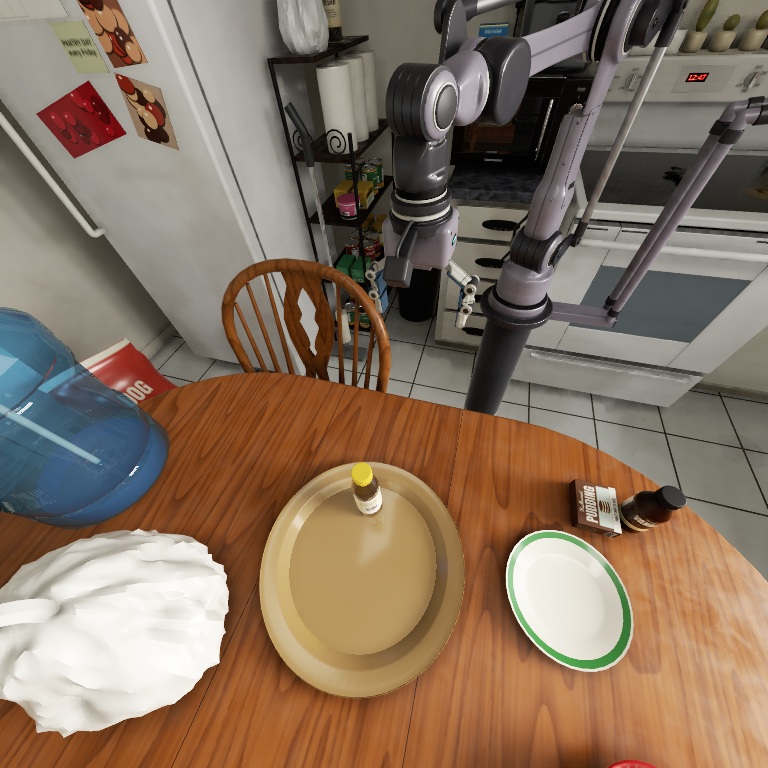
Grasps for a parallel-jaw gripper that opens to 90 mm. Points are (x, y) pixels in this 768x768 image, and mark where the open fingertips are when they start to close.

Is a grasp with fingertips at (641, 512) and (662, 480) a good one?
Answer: Yes

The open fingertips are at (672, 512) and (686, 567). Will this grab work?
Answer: No

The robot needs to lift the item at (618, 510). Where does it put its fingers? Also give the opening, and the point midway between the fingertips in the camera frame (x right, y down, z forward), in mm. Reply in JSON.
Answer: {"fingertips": [[659, 480], [671, 528]], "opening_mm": 79, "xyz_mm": [454, 194, 506]}

